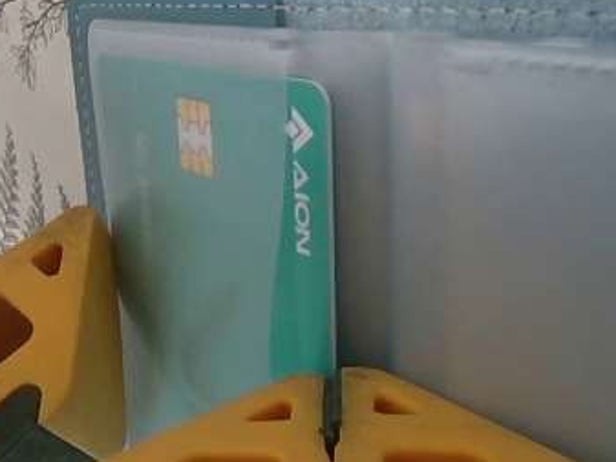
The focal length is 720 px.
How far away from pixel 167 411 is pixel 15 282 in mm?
40

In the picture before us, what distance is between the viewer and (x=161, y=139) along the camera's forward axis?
11.3 cm

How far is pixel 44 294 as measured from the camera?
0.357 feet

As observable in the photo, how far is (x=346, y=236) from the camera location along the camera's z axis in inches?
3.67

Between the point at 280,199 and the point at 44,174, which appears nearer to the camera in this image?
the point at 280,199

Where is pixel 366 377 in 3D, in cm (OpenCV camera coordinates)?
(0.7, 1.8, 9.0)

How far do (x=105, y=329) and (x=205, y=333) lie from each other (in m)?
0.02

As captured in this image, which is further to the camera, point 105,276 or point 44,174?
point 44,174

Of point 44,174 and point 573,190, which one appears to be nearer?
point 573,190

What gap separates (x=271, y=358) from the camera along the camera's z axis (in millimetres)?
105

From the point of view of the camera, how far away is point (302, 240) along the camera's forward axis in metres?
0.09

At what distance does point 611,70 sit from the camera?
0.06 metres

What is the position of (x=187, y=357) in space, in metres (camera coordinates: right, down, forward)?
(-0.020, 0.021, 0.124)

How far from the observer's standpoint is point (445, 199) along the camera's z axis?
0.08m

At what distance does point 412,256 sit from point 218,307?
0.04m

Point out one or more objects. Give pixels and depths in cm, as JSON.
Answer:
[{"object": "teal card", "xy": [222, 241], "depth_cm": 10.7}]

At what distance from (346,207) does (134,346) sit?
2.53 inches

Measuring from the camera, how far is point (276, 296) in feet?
0.33
